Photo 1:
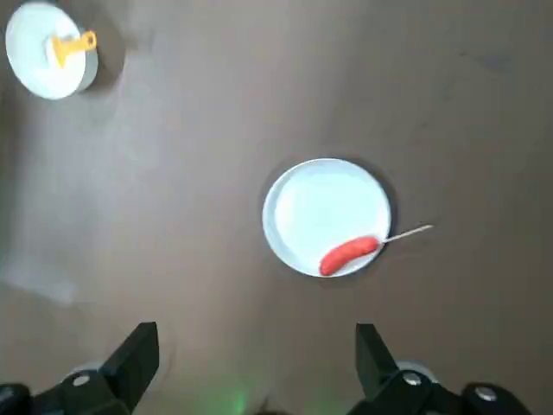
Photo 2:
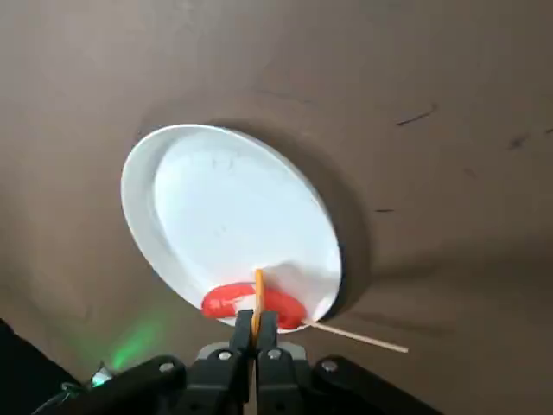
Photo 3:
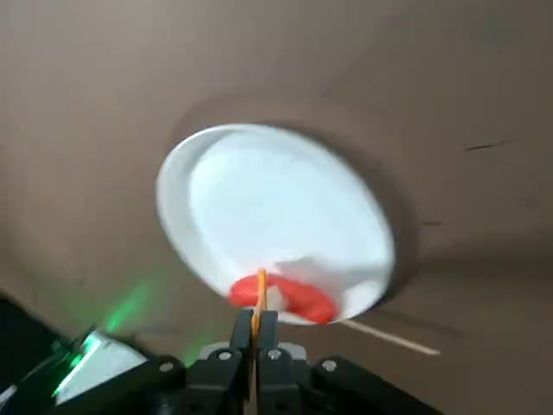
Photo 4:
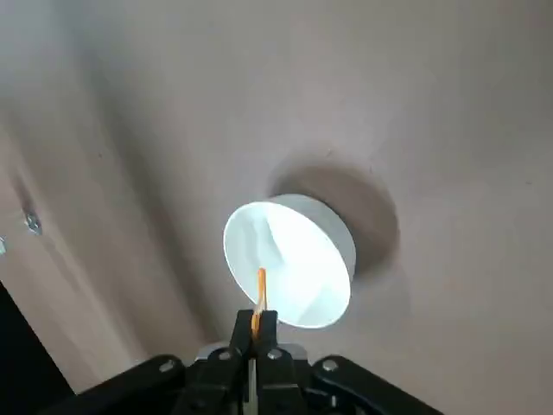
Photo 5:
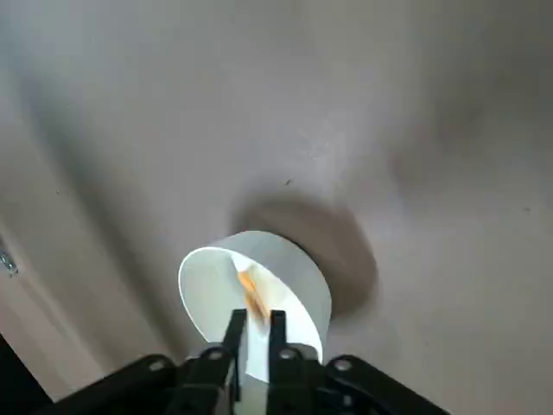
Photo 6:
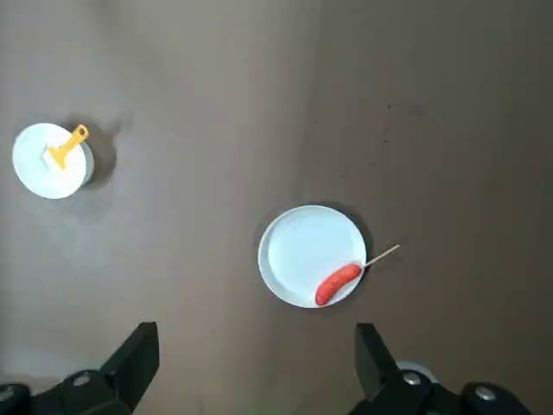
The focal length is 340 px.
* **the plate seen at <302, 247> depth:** 57.8 centimeters
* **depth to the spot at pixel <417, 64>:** 52.2 centimeters
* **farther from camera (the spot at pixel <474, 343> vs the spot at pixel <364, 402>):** The spot at pixel <474, 343>
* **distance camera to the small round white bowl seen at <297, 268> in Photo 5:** 21.1 centimeters
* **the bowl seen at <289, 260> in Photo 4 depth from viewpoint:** 31.5 centimeters
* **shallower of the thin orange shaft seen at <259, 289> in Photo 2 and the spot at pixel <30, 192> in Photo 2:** The thin orange shaft seen at <259, 289> in Photo 2
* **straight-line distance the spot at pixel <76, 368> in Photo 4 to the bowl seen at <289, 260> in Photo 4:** 101.8 centimeters
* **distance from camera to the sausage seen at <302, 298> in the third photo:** 26.6 centimeters
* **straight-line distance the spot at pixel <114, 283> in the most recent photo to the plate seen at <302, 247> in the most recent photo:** 35.1 centimeters
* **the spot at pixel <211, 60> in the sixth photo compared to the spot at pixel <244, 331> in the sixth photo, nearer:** The spot at pixel <211, 60> in the sixth photo
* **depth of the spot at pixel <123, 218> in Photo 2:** 31.9 centimeters
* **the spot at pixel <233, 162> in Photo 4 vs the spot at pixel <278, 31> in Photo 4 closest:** The spot at pixel <278, 31> in Photo 4
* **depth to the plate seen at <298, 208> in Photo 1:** 50.4 centimeters
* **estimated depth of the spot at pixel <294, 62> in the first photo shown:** 45.3 centimeters
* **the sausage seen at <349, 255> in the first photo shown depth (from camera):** 48.8 centimeters
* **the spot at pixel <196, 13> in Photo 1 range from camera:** 45.5 centimeters
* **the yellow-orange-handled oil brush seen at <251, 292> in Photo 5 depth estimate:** 25.6 centimeters
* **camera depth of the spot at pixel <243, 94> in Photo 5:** 20.2 centimeters
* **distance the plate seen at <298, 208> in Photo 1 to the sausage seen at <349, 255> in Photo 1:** 10.1 centimeters
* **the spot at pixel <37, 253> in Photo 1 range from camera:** 60.5 centimeters
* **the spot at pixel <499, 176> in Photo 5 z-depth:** 15.3 centimeters
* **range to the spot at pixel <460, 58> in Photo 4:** 18.7 centimeters
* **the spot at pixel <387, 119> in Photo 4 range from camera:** 22.2 centimeters
